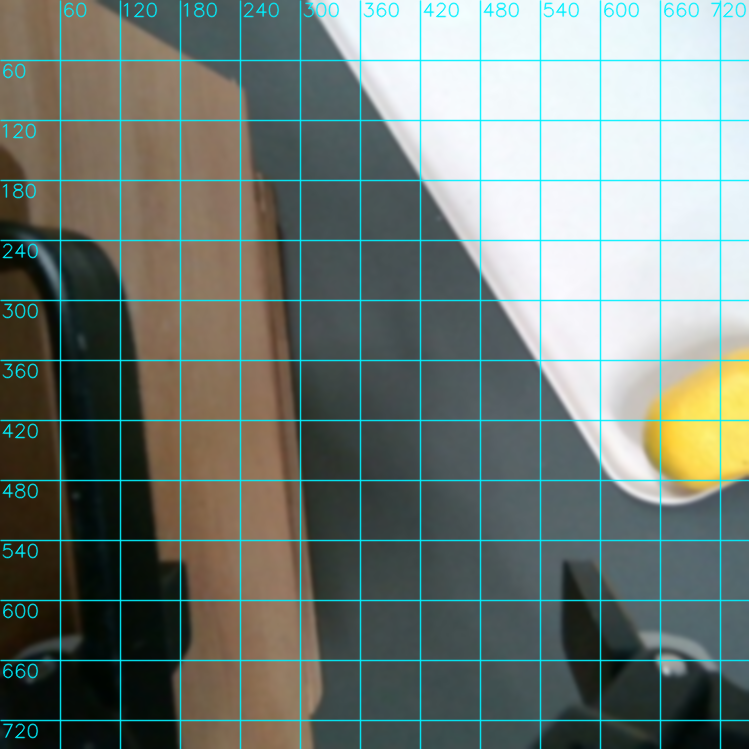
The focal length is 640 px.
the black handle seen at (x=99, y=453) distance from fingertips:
8 cm
